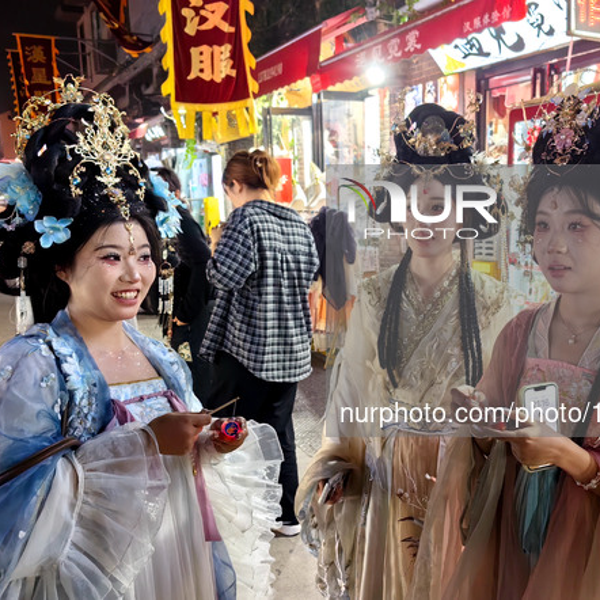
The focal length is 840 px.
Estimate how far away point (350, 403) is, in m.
1.632
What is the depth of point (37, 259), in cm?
165.1
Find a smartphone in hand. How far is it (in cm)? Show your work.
Location: (542, 403)
Edge pixels: (530, 386), (558, 430)
Size in pixels = √((558 − 530)² + (430 − 386)²) = 52 px
True size ≈ 8.5 cm
Distance = focal length × true size ÷ size in pixels = 840 × 8.5 ÷ 52 = 137.3 cm
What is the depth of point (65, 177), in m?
1.600
